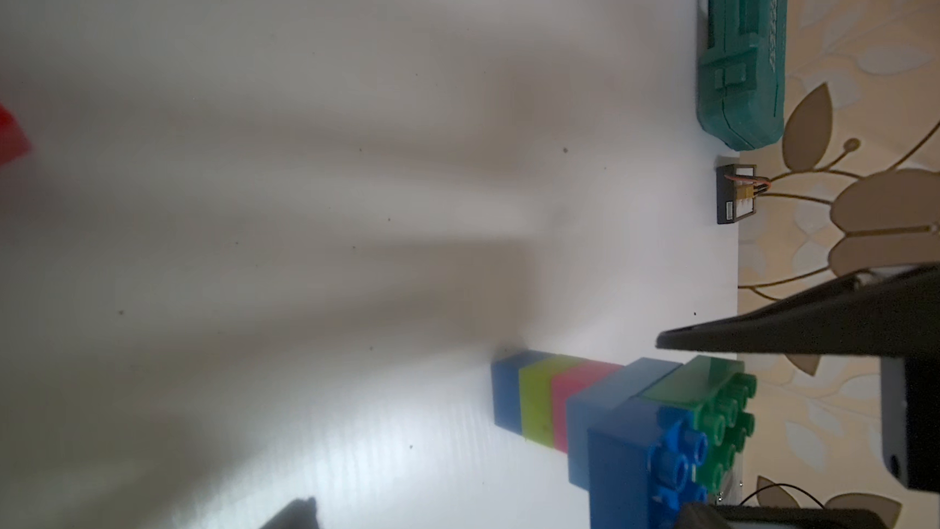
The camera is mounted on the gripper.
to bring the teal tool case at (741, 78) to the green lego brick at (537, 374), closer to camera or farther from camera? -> Closer
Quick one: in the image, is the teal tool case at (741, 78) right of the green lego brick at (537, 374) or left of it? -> Right
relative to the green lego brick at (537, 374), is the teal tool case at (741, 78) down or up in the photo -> Up
